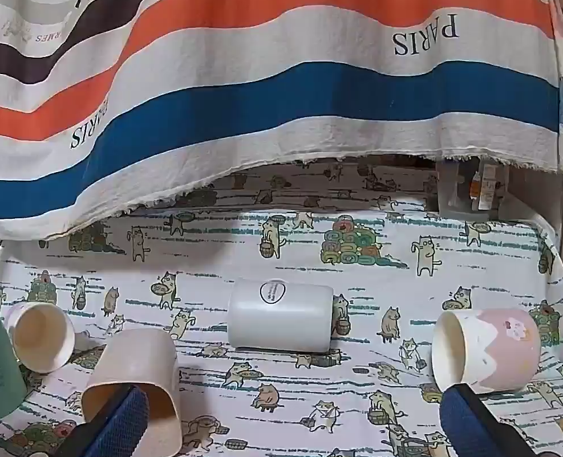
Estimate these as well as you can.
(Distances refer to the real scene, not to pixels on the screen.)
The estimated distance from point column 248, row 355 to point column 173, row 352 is 12.4 cm.
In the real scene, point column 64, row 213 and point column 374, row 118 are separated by 42.4 cm, point to point.
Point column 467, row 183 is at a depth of 39.2 cm.
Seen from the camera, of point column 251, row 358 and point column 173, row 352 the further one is point column 251, row 358.
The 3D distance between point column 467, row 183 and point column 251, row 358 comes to 33.5 cm.
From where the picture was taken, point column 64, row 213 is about 41.5 cm away.
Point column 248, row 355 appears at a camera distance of 37.2 cm.
